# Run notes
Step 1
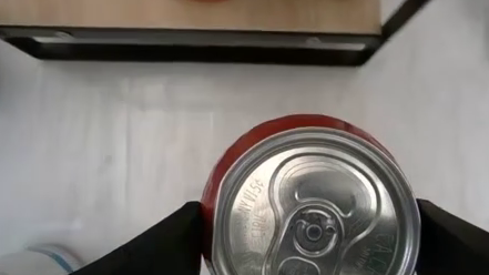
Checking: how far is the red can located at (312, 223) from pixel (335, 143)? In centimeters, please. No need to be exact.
The direct distance between the red can located at (312, 223) and pixel (335, 143) works out to 2 centimetres.
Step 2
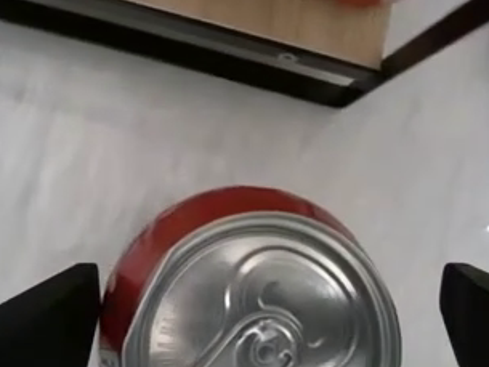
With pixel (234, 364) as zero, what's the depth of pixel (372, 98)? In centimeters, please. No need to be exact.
The extra depth of pixel (372, 98) over pixel (234, 364) is 15 centimetres.
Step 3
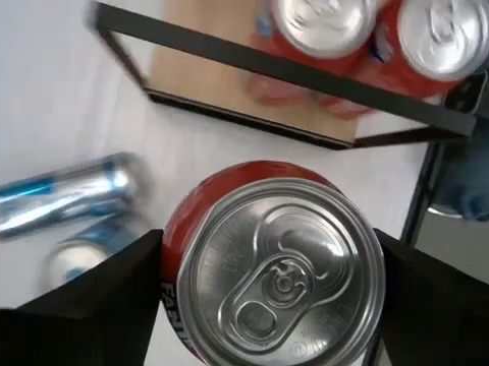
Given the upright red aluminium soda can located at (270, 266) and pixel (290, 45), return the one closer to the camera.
Checking the upright red aluminium soda can located at (270, 266) against pixel (290, 45), the one with less depth is the upright red aluminium soda can located at (270, 266).
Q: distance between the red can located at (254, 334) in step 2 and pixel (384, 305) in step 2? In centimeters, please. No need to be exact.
Pixel (384, 305) in step 2 lies at a distance from the red can located at (254, 334) in step 2 of about 3 centimetres.
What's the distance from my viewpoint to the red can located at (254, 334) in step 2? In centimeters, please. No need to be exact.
The red can located at (254, 334) in step 2 is at a depth of 10 centimetres.
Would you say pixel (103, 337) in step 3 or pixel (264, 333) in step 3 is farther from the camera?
Of the two, pixel (103, 337) in step 3 and pixel (264, 333) in step 3, the farther is pixel (264, 333) in step 3.
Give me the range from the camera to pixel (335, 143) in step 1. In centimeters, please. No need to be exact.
The estimated depth of pixel (335, 143) in step 1 from the camera is 9 centimetres.
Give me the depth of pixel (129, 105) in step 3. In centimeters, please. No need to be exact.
From where the picture was taken, pixel (129, 105) in step 3 is about 33 centimetres away.
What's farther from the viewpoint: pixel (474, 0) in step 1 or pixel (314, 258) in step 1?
Given pixel (474, 0) in step 1 and pixel (314, 258) in step 1, the farther one from the lens is pixel (474, 0) in step 1.
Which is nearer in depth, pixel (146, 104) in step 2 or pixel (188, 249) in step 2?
Of pixel (146, 104) in step 2 and pixel (188, 249) in step 2, the camera is closer to pixel (188, 249) in step 2.
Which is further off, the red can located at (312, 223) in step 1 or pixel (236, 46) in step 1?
Measured from the camera, the farther of the red can located at (312, 223) in step 1 and pixel (236, 46) in step 1 is pixel (236, 46) in step 1.
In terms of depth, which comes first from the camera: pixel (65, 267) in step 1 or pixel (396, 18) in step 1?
The nearer to the camera, of pixel (65, 267) in step 1 and pixel (396, 18) in step 1, is pixel (396, 18) in step 1.
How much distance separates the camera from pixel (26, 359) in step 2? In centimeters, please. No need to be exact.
The distance between the lens and pixel (26, 359) in step 2 is 7 centimetres.
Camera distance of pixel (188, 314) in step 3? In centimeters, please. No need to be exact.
The estimated depth of pixel (188, 314) in step 3 from the camera is 8 centimetres.
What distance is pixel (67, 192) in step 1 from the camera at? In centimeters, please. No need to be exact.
The distance between the lens and pixel (67, 192) in step 1 is 23 centimetres.
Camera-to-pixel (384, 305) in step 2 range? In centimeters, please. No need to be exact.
The camera sees pixel (384, 305) in step 2 at a depth of 10 centimetres.
